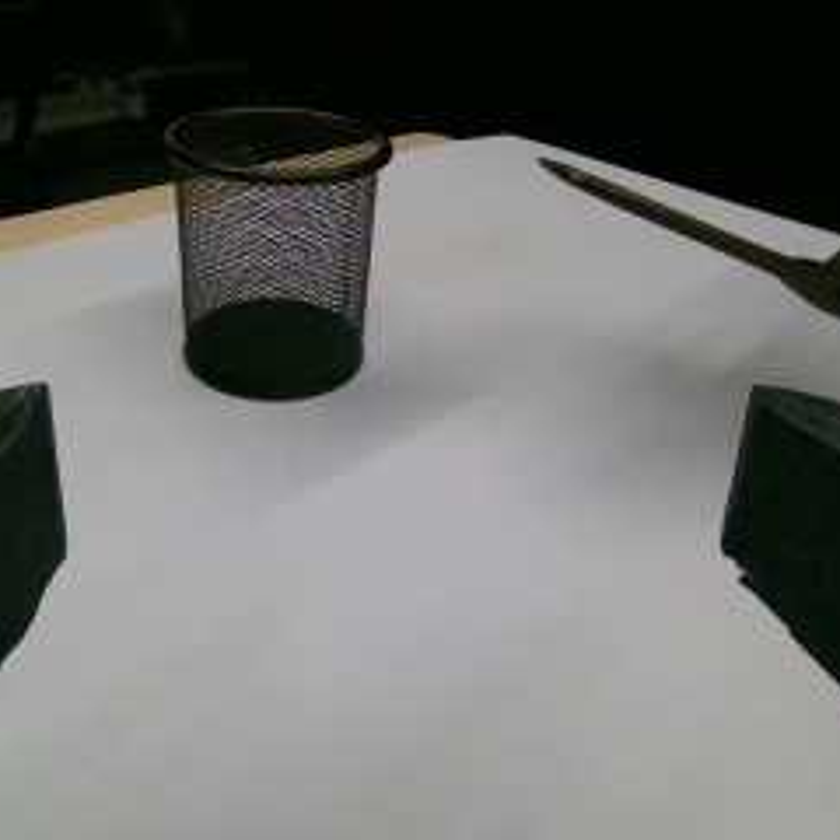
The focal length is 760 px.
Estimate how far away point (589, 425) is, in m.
0.327
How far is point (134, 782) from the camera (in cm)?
18.8
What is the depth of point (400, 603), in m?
0.241
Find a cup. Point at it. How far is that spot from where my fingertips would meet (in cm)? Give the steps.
Where the fingertips would meet: at (413, 433), depth: about 11.2 cm
Cup: at (292, 334), depth: about 30.9 cm
Forward = object depth - fingertip depth = 30.9 - 11.2 = 19.7 cm
Right of the fingertips: about -3.2 cm
Down from the fingertips: about -3.7 cm
Straight-line distance = sqrt(forward^2 + right^2 + down^2) = sqrt(19.7^2 + (-3.2)^2 + (-3.7)^2) = 20.3 cm
